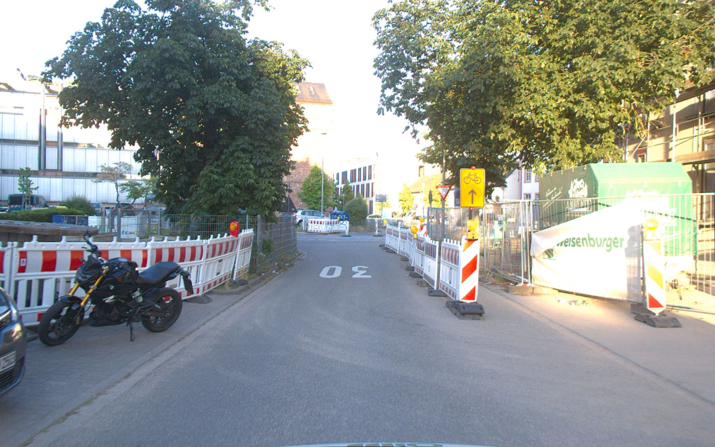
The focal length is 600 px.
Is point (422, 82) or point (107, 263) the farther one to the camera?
point (422, 82)

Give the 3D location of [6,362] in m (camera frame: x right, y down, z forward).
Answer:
(-2.58, 0.98, 4.34)

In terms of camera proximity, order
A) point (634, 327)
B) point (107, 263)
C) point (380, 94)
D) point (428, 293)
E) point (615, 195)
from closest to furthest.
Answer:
1. point (107, 263)
2. point (634, 327)
3. point (615, 195)
4. point (428, 293)
5. point (380, 94)

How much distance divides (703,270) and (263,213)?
1317 centimetres

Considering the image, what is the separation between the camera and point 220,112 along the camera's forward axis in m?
17.3

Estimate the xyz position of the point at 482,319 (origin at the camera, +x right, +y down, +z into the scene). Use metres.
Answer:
(1.91, 1.52, 9.63)

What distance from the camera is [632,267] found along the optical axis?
34.8ft

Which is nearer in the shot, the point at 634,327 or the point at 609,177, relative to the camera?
the point at 634,327

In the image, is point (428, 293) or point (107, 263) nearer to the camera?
point (107, 263)

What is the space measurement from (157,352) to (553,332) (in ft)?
17.8

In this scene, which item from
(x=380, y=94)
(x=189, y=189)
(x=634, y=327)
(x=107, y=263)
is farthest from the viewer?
(x=189, y=189)

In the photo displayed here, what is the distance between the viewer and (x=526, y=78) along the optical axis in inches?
547

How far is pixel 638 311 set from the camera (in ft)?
33.7

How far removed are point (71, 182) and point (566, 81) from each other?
78.2 m

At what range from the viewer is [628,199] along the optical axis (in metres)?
11.4

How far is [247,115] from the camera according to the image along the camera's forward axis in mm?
16172

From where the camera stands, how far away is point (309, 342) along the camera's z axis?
7518mm

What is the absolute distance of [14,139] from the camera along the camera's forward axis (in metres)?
77.7

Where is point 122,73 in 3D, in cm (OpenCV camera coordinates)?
(-679, -394, 1693)

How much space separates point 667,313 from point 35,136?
84.2m

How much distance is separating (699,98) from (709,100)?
0.30m

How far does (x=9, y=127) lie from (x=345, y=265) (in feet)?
244

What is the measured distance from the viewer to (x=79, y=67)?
1569cm
